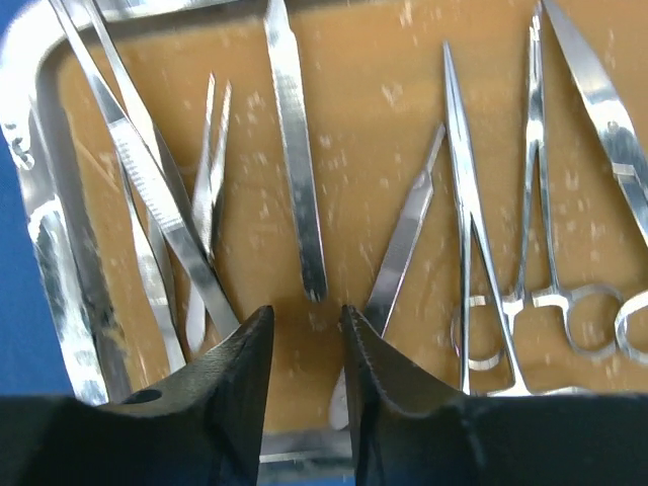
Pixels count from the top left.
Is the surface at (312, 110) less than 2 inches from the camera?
No
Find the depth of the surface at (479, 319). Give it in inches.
It's roughly 5.9 inches from the lens.
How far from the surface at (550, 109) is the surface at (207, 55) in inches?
About 4.7 inches apart.
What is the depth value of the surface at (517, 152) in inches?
Maybe 5.4 inches.
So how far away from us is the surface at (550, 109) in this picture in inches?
It's about 5.3 inches away.
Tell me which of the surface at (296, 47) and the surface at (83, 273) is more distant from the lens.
The surface at (83, 273), by depth.
